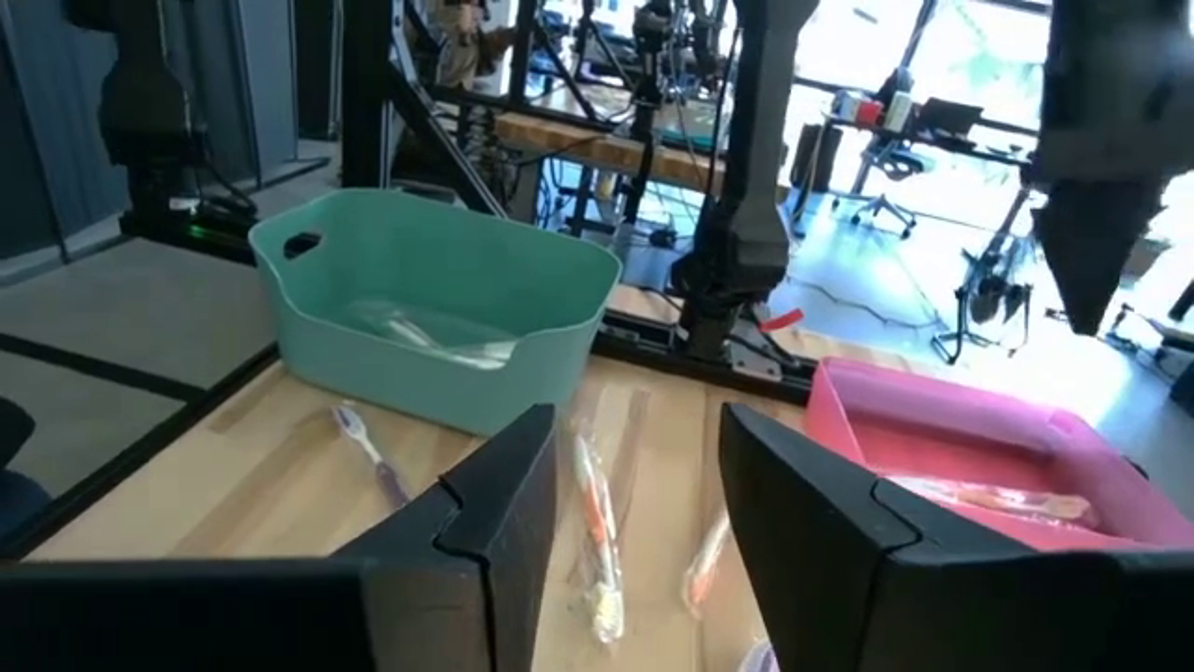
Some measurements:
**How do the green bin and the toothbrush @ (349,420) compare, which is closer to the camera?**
the toothbrush

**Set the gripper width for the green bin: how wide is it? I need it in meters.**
approximately 0.246 metres

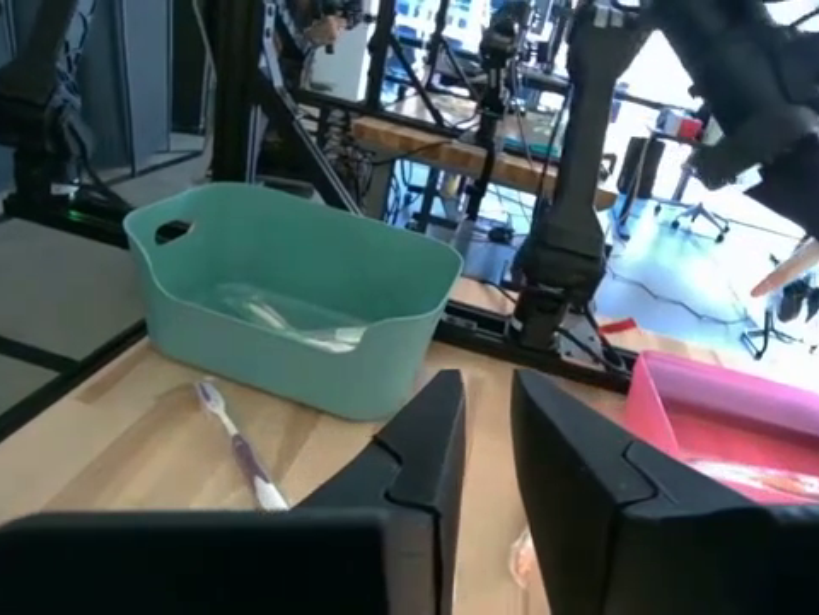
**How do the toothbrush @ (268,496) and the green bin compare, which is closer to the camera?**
the toothbrush

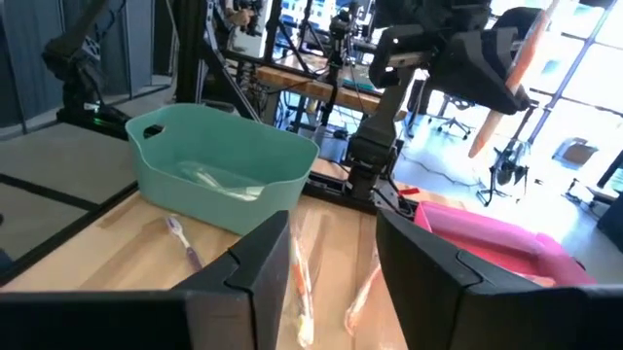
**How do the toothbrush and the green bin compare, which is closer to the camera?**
the toothbrush

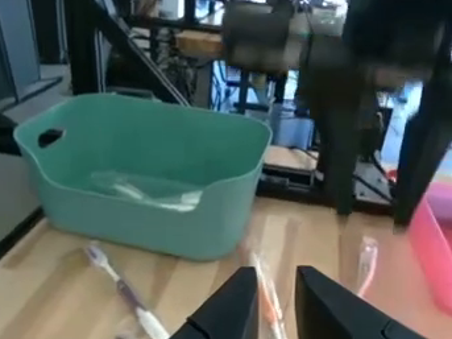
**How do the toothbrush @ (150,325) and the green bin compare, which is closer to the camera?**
the toothbrush

